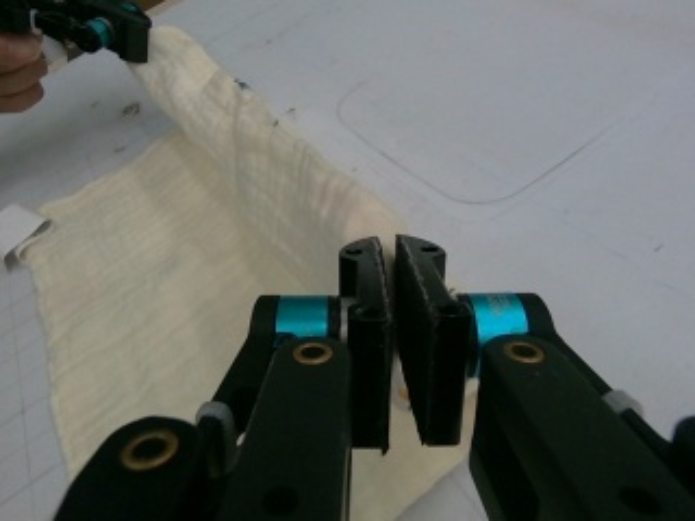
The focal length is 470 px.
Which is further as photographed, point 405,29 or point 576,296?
point 405,29

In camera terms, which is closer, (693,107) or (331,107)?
(693,107)

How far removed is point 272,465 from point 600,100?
0.859 ft

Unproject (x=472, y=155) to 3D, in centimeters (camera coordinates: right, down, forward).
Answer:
(6.4, -5.4, 24.5)

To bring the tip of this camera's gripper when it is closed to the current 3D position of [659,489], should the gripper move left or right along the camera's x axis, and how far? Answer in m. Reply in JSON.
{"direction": "right", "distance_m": 0.024}

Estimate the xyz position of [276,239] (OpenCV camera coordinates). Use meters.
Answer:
(-0.034, -0.010, 0.226)

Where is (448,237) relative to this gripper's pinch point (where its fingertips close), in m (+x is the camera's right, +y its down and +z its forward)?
(0.039, -0.017, 0.104)

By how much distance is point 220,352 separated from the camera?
20.9cm

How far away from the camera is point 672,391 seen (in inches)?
6.08

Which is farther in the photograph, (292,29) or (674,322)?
(292,29)

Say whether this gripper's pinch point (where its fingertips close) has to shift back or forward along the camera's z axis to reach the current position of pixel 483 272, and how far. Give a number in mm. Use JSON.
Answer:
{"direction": "forward", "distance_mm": 88}

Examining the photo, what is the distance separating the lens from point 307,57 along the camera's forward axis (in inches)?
14.02

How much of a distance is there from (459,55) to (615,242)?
17.2 cm

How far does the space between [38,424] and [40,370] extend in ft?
0.101

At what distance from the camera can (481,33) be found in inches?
12.39

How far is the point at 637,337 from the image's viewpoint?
0.168 meters

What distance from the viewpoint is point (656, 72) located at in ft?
0.814

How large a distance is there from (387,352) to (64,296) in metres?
0.246

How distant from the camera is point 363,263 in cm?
9.6

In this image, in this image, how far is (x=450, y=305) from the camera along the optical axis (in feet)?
0.259

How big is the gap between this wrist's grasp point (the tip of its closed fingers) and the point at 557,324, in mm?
99

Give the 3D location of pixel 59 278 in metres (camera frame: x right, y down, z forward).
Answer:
(-0.168, 0.011, 0.271)

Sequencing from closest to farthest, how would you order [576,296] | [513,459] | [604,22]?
1. [513,459]
2. [576,296]
3. [604,22]

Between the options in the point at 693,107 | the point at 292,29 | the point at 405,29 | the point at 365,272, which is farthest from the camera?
the point at 292,29

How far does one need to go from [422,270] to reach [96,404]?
0.184 m

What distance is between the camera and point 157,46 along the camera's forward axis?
0.269 meters

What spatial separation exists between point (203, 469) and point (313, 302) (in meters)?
0.039
